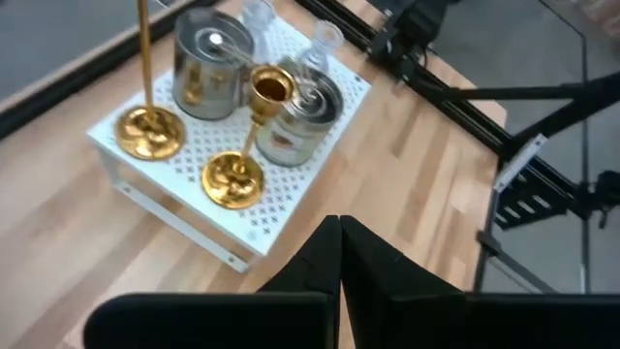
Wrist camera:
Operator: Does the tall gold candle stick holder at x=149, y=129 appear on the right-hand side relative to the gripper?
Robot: No.
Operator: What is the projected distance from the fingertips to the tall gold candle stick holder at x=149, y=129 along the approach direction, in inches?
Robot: 8.9 inches.
